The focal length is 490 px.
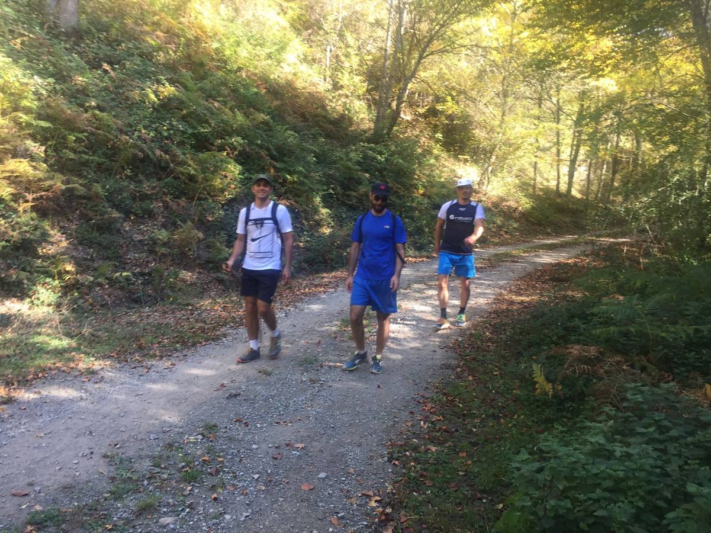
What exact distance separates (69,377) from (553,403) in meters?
5.33

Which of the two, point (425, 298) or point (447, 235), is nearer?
point (447, 235)

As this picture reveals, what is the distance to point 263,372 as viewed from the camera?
5883 millimetres

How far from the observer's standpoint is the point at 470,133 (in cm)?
2462

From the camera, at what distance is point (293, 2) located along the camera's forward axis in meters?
23.3

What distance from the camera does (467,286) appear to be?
7.71 metres

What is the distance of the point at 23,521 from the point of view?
3.18 metres

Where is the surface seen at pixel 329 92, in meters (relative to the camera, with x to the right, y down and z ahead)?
(-1.02, -6.83, 19.16)

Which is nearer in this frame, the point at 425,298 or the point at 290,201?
the point at 425,298

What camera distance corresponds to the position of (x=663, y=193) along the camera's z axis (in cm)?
893

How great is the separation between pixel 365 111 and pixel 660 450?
61.6 feet

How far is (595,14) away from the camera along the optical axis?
31.5 ft

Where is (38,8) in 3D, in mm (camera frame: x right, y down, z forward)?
(-8354, -6787, 12828)

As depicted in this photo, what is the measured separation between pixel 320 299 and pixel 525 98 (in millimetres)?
19837

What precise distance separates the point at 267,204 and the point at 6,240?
4.85 meters

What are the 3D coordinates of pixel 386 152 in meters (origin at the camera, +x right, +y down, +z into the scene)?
(1.16, -4.22, 18.06)

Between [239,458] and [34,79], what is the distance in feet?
31.1

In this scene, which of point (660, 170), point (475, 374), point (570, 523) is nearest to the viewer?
point (570, 523)

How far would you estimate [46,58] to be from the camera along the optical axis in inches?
430

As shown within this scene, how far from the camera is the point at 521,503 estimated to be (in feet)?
9.41

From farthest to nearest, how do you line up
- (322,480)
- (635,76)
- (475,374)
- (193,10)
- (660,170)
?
(193,10)
(635,76)
(660,170)
(475,374)
(322,480)

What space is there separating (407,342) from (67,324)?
16.6 feet

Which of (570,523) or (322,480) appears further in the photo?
(322,480)
